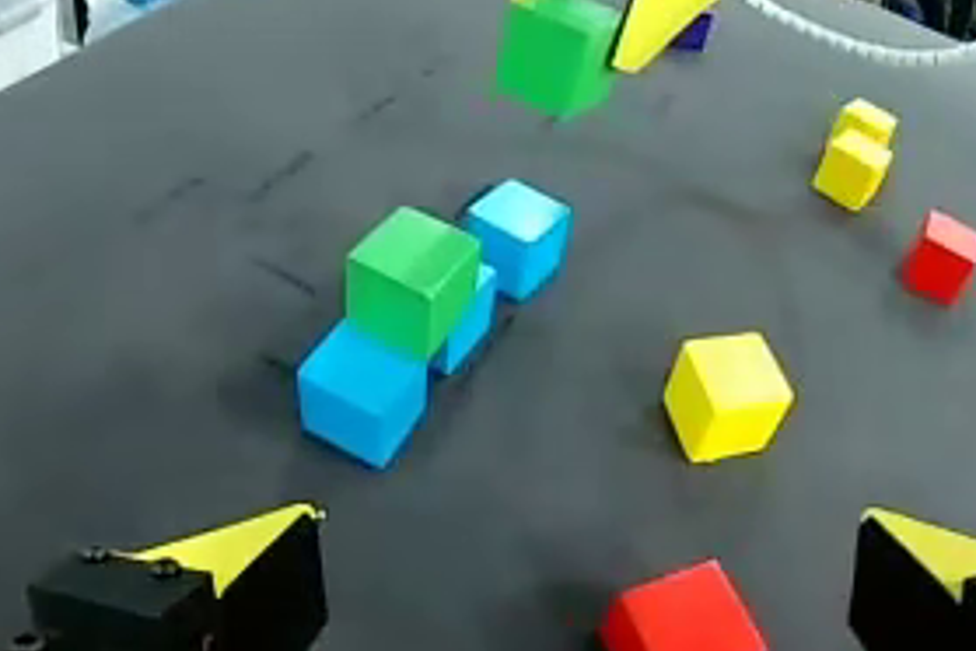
### relative to the green cube located at x=407, y=278, is the yellow cube located at x=729, y=393 left or right in the picture?
A) right
B) left
A)

### To get to the green cube located at x=407, y=278, does the blue cube located at x=362, y=393 need to travel up or down in the frame?
A) up
B) down
A)

### pick left or right: which way must the red cube located at x=680, y=635 move to be horizontally centred in the image?
A) right
B) left
B)

### Within the camera frame, is the red cube located at x=680, y=635 situated up or down from the green cube located at x=407, y=278?
A) up
B) down
B)

### If the blue cube located at x=362, y=393 were picked up and set down at the red cube located at x=680, y=635, which way would it have moved across the image: left or right?
A) right
B) left
A)

### For grasp planning: is the width of the yellow cube located at x=729, y=393 more than 55 mm?
A) Yes
B) No
B)

### Up or down in the image: which way must the green cube located at x=407, y=278 move to reach the yellow cube located at x=729, y=393?
A) down
B) up
A)

